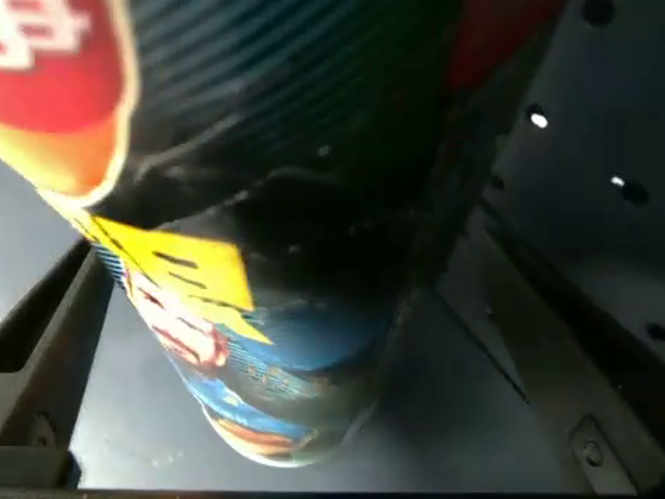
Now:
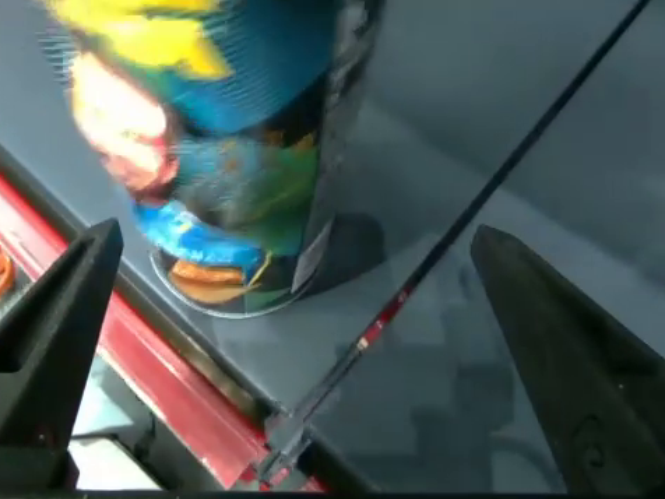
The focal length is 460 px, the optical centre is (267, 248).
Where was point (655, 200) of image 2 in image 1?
out of view
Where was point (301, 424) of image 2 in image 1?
out of view
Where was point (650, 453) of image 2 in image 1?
on the gripper
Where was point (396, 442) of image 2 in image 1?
out of view
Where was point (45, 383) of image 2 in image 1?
on the gripper
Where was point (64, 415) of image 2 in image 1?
on the gripper
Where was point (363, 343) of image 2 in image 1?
out of view
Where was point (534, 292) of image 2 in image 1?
on the gripper
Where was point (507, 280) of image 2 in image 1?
on the gripper
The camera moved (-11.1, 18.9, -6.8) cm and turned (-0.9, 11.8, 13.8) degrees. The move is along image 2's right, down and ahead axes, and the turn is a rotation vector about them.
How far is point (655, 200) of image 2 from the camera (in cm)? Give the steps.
Match in image 1: out of view, so can't triangulate
Estimated depth ≈ 20.0 cm
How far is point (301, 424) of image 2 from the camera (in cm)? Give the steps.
Match in image 1: out of view, so can't triangulate
Estimated depth ≈ 16.0 cm
